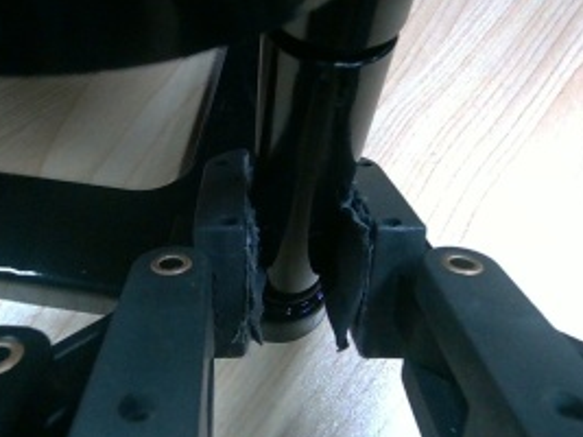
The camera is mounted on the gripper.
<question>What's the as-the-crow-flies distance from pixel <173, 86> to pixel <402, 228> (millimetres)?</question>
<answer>105 mm</answer>
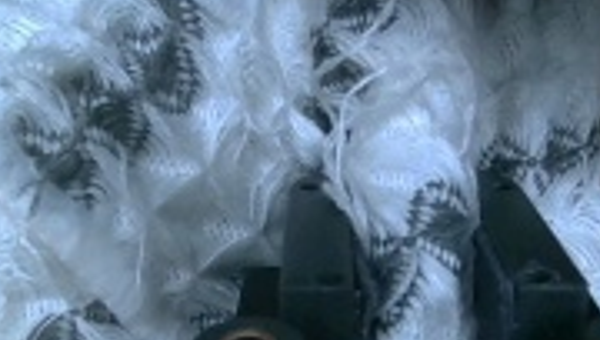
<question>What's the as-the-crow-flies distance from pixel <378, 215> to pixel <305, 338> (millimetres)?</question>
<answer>19 mm</answer>
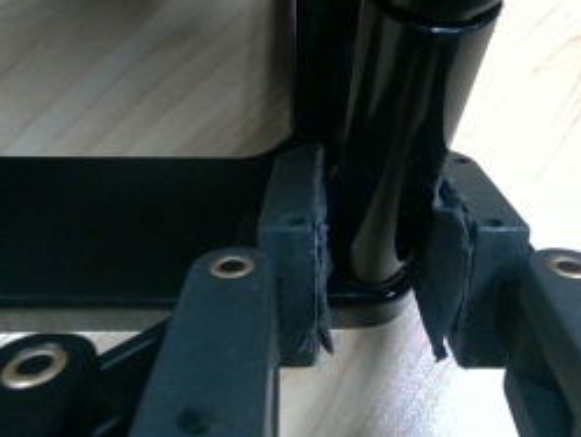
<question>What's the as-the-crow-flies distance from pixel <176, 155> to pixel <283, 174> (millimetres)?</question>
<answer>55 mm</answer>
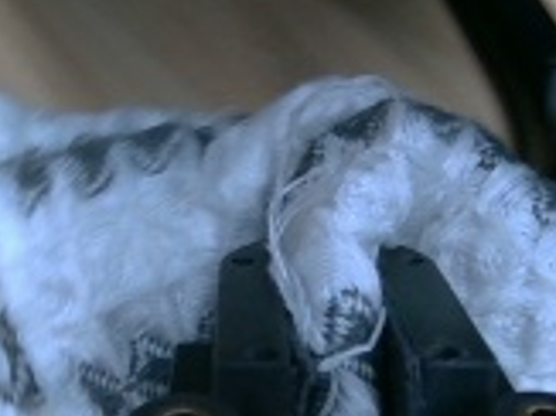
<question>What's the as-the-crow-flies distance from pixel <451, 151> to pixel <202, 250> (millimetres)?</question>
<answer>41 mm</answer>
